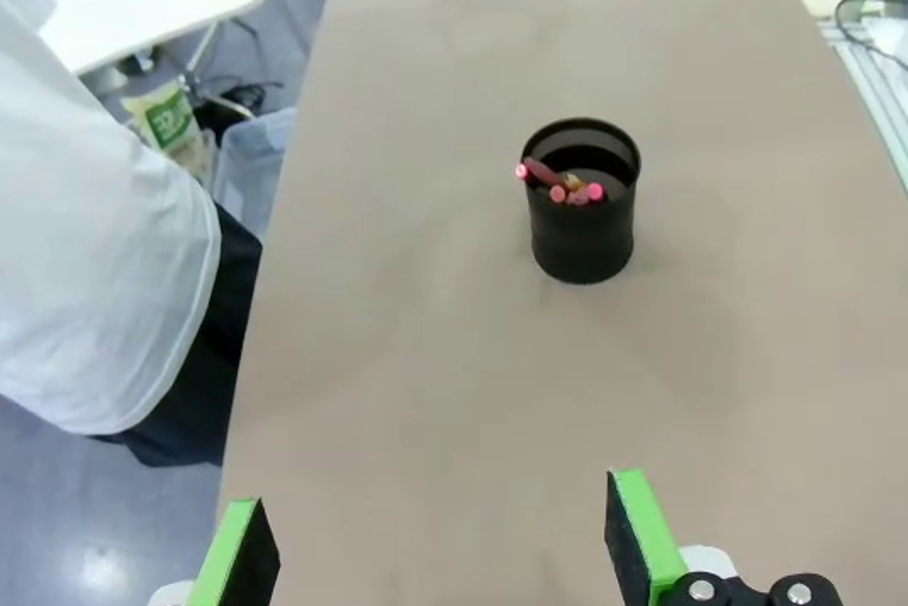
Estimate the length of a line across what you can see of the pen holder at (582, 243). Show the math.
True size ≈ 12.3 cm
Edges: (581, 119), (581, 282)
Size in the image = 282 − 119 = 163 px
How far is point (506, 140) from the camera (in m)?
0.551
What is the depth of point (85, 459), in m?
1.638
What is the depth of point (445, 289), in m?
0.495
